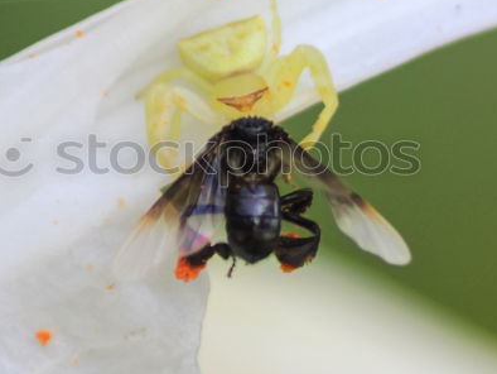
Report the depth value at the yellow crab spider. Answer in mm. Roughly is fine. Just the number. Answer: 94
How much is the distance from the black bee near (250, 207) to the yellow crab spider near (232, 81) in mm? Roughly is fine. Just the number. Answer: 11
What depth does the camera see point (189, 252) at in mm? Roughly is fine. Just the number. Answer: 95
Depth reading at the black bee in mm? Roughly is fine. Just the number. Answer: 103
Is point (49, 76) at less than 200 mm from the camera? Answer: yes
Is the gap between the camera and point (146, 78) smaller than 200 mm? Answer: yes
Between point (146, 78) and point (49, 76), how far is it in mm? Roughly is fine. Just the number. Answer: 5
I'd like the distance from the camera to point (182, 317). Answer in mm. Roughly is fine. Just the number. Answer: 94
